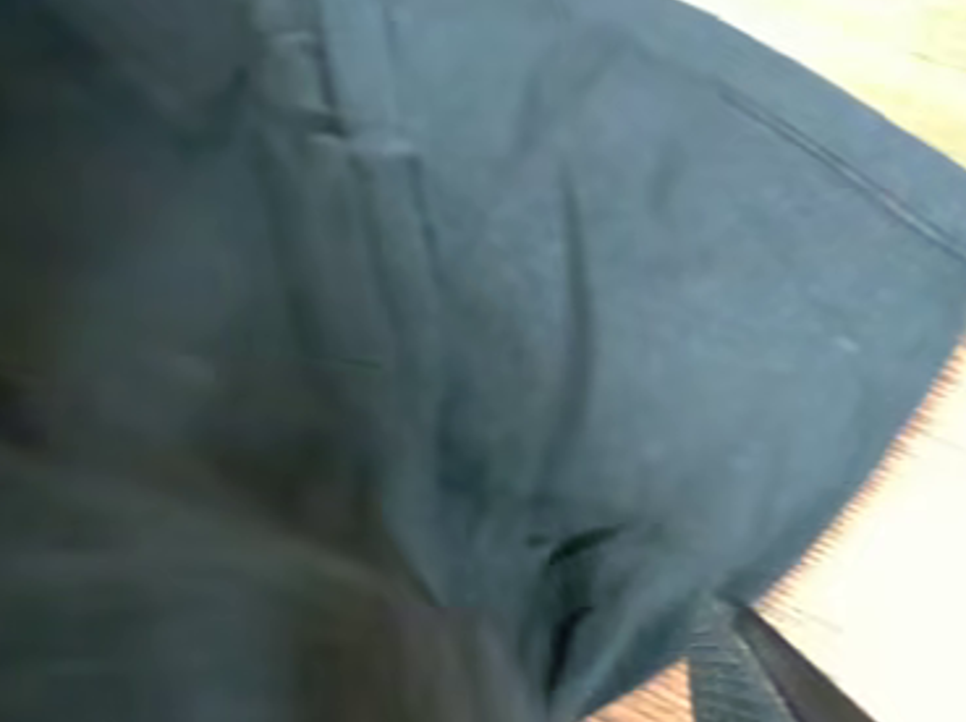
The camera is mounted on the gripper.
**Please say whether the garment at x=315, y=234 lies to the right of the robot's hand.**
no

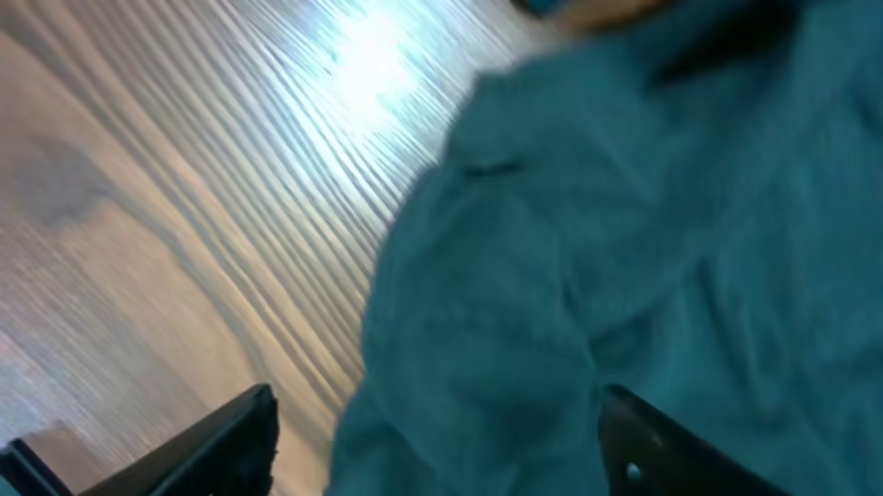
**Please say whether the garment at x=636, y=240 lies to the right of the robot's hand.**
yes

